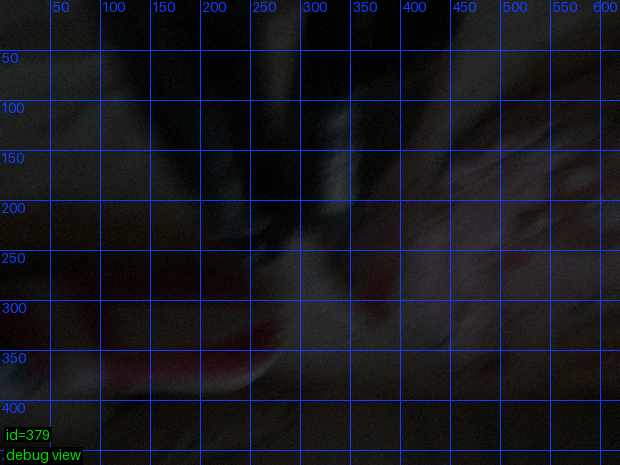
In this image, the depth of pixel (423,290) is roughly 31.2 in.
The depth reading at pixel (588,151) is 18.2 in.
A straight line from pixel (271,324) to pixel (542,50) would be 22.7 in long.
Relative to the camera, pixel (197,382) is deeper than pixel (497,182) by 6.4 in.
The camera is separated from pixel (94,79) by 19.5 in.
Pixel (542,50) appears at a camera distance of 17.7 in.
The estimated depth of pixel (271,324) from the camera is 30.5 in.
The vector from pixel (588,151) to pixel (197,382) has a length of 26.0 in.
